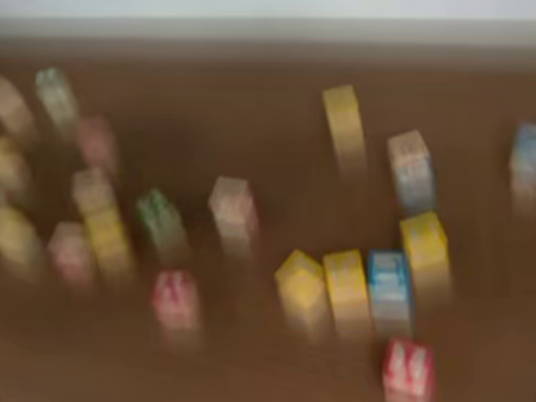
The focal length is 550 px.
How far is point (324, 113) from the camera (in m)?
0.587
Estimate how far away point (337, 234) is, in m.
0.505
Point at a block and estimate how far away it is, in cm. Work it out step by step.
Location: (346, 280)
Edge pixels: (340, 252), (353, 319)
Size in the image = √((353 − 340)² + (319 − 252)²) = 68 px
Actual size ≈ 5.7 cm
Distance from the camera = focal length × actual size ÷ size in the image = 550 × 5.7 ÷ 68 = 46.1 cm
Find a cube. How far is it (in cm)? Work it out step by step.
Location: (410, 361)
Edge pixels: (383, 375), (433, 375)
Size in the image = 433 − 383 = 50 px
Actual size ≈ 3.5 cm
Distance from the camera = focal length × actual size ÷ size in the image = 550 × 3.5 ÷ 50 = 38.5 cm
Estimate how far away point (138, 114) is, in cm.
64.9
